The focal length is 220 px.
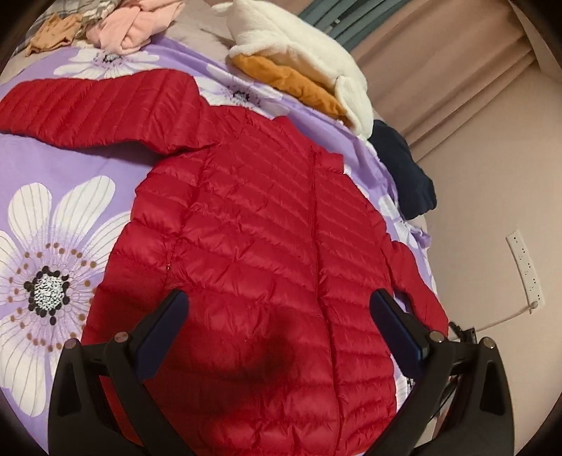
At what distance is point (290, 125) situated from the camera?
1.338 ft

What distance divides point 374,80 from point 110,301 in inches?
57.91

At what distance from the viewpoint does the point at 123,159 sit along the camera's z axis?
0.201 meters

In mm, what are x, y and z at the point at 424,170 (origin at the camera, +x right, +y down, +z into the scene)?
(1088, -465, 1335)

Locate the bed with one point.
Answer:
(70, 168)

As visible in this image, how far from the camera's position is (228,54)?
1.281ft

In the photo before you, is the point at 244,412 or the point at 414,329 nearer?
the point at 414,329

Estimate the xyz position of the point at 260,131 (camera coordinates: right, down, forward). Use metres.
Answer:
(-0.036, -0.175, 0.347)

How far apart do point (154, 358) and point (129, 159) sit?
0.239 m

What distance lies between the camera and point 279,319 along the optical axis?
18.8 centimetres

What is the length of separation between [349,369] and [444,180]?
1.506 m

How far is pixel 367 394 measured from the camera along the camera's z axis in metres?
0.190

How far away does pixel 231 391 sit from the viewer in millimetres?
130

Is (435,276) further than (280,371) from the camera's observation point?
Yes

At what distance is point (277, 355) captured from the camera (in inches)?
6.47

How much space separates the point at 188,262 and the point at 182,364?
3.42 inches

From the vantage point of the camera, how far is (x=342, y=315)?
24.0 centimetres

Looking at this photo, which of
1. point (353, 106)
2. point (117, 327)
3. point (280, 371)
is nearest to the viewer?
point (117, 327)
